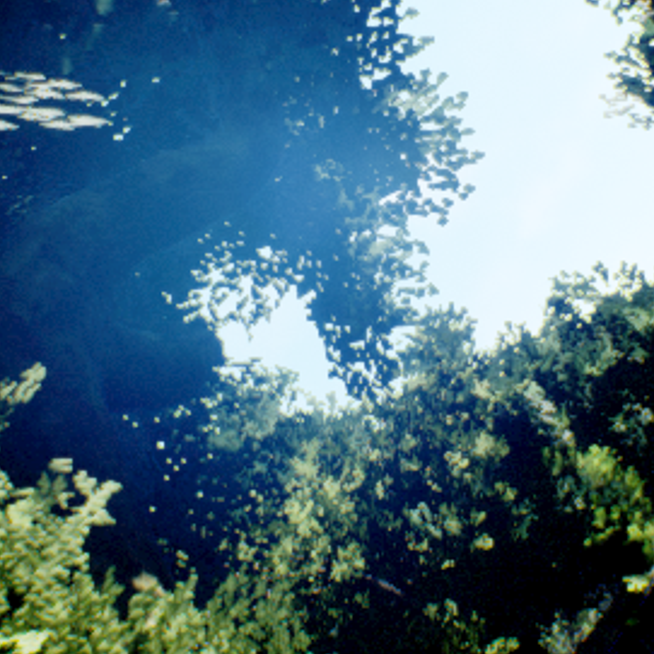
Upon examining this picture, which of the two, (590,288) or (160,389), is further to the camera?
(590,288)

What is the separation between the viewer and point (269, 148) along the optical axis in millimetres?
17050

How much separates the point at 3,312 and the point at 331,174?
1477 cm

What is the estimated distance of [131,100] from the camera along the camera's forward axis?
25.5 m

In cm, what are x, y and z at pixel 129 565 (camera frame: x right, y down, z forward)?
(-243, 284, 1059)

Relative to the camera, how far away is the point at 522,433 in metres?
45.1

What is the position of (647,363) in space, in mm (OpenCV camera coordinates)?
(21162, 2094, 50825)

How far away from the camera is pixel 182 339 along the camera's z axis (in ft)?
58.0

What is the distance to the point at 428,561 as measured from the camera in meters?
37.6

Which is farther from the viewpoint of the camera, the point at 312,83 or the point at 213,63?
the point at 312,83

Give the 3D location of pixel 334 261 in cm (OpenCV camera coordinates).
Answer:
(28, -239, 2652)

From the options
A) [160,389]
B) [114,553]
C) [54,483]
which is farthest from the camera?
[160,389]

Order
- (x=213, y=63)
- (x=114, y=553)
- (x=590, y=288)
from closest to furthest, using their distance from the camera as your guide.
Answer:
(x=114, y=553) → (x=213, y=63) → (x=590, y=288)

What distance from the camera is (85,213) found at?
14.3 m

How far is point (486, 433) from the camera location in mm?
42395

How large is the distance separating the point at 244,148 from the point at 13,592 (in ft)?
38.6

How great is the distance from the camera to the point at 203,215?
15.8m

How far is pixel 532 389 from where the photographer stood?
44648mm

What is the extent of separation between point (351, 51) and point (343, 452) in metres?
30.4

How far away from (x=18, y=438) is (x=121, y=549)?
214 centimetres

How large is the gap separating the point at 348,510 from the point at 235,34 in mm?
33065

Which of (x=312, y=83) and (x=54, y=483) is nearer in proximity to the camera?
(x=54, y=483)

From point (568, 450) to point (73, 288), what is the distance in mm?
35441
